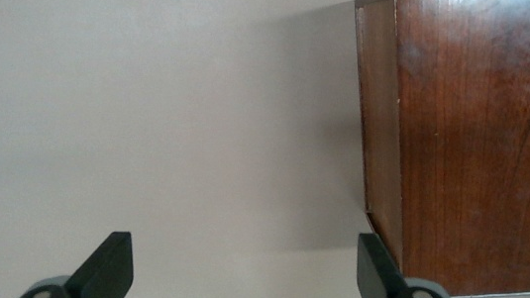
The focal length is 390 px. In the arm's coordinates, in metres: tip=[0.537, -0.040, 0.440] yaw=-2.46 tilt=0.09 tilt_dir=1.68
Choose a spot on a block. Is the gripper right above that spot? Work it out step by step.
Block: at (471, 59)
Where the gripper would land: (275, 101)
Error right in the image ≈ 0.199 m
Error up in the image ≈ 0.070 m
Image right, in the arm's axes = (cos(yaw), sin(yaw)) = (cos(-2.46), sin(-2.46)) = (-0.777, -0.630)
Image up, in the arm's axes = (-sin(yaw), cos(yaw)) = (0.630, -0.777)
Move = error right * image right + error up * image up = 0.199 * (-0.777, -0.630) + 0.070 * (0.630, -0.777) = (-0.111, -0.180) m
New position = tip + move = (0.537, -0.040) + (-0.111, -0.180) = (0.426, -0.220) m
Length of the move = sqrt((-0.111)^2 + (-0.180)^2) = 0.211 m
Lined up (within 0.02 m)? 0.211 >= 0.02, so no
